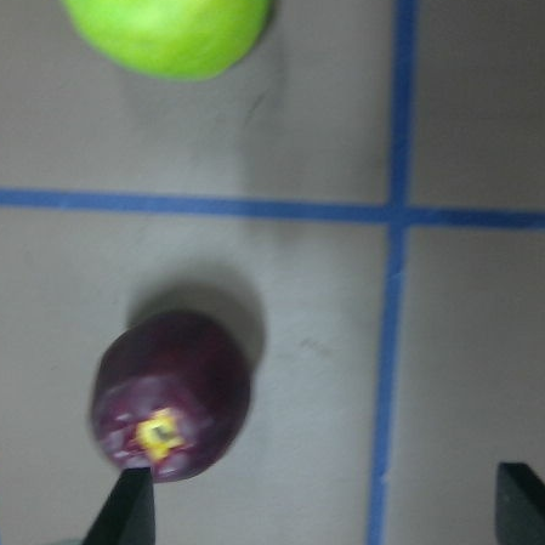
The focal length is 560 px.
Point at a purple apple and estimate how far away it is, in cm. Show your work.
Pixel: (170, 403)
Opposite edges: (98, 370), (244, 419)
Apparent size = √((244 - 98)² + (419 - 370)²) = 154 px
True size ≈ 7.3 cm
Depth = focal length · true size / apparent size = 560 · 7.3 / 154 = 26.5 cm
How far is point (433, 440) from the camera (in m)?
0.312
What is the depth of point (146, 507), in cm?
13.8
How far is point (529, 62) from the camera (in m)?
0.251
